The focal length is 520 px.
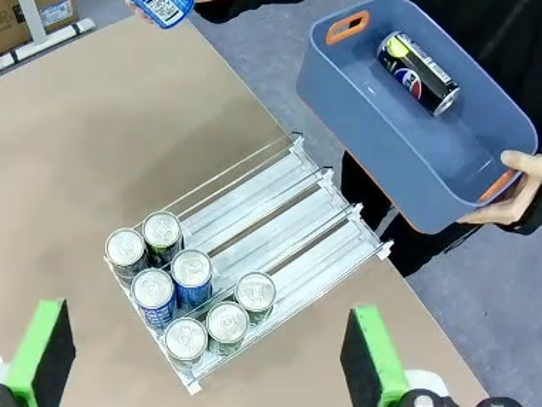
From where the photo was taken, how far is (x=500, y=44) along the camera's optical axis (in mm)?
626

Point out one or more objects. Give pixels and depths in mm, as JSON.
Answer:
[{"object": "dispenser", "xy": [293, 218], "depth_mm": 822}]

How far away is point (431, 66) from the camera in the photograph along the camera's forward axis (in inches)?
25.02

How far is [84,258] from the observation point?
0.757 m

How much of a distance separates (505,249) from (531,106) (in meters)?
1.417

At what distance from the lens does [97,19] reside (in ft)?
6.822

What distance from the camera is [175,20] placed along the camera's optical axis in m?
0.515

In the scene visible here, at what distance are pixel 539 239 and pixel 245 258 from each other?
1.637m

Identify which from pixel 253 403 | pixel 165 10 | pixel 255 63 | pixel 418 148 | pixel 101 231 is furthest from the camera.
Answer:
pixel 255 63

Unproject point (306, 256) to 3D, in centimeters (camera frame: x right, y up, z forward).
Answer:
(5.6, -8.3, 79.6)

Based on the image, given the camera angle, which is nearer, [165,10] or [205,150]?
[165,10]

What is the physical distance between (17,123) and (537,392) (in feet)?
6.237

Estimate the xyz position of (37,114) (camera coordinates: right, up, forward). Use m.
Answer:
(-0.424, 0.161, 0.855)

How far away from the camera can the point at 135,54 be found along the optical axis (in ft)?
3.066

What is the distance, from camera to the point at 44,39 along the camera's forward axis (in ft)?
6.474

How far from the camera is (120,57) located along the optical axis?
3.046 feet

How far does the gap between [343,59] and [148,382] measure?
20.87 inches

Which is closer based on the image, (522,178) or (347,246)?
(522,178)
